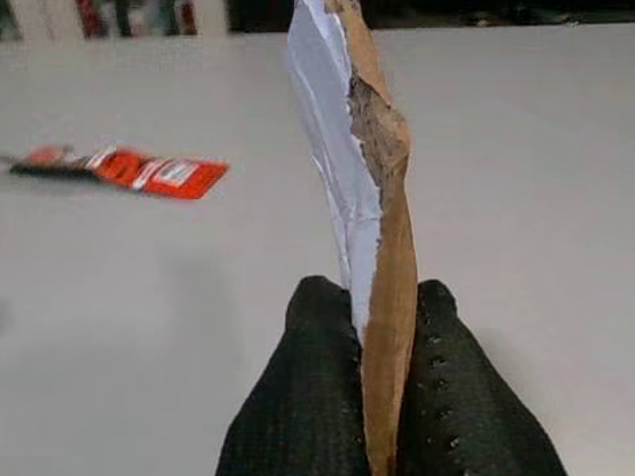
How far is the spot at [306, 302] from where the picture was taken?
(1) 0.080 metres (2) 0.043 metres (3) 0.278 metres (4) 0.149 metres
(1)
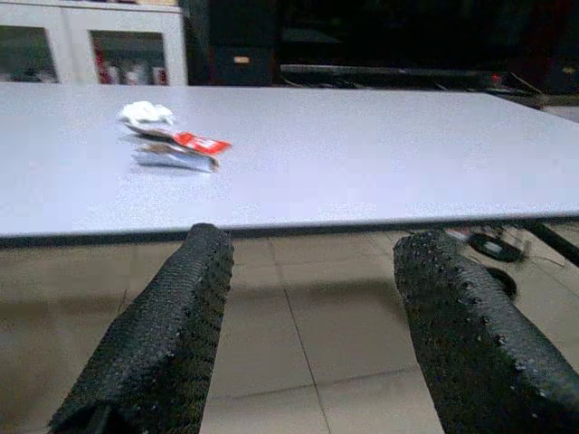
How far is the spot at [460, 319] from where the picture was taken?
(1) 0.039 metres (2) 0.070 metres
(2)
